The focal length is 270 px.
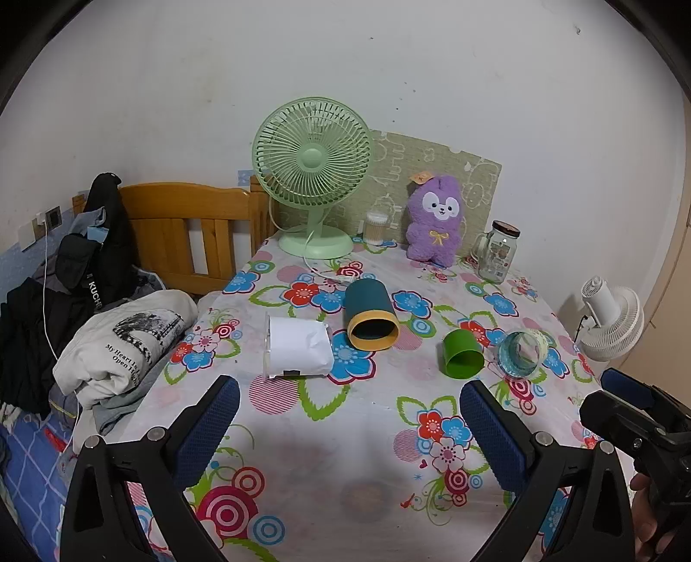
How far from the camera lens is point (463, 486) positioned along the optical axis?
0.650ft

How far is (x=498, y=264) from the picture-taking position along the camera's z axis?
0.553 m

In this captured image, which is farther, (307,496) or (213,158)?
(213,158)

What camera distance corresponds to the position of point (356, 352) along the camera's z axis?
34.6 cm

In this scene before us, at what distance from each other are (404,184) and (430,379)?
497 mm

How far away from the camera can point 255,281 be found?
1.496 ft

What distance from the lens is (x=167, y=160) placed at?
23.02 inches

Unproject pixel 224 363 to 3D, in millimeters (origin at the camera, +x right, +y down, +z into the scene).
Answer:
(-152, 76, 297)

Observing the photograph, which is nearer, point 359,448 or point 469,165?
point 359,448

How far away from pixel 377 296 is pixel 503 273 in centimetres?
39.2

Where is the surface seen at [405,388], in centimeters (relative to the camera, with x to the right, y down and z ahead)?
(7.0, 10.5, 30.4)

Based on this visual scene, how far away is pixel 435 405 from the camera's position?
284mm

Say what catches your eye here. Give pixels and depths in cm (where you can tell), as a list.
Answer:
- small green plastic cup [461, 353]
- white paper-wrapped clear cup [298, 349]
- teal yellow-rimmed plastic cup [370, 312]: 32.8 cm
- floral tablecloth [346, 415]: 26.4 cm

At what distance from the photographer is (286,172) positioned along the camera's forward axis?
1.372 feet

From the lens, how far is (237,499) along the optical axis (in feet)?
0.554

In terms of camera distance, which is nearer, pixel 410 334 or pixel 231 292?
pixel 410 334

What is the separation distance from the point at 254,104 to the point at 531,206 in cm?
80.9

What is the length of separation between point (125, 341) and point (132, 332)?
32 millimetres
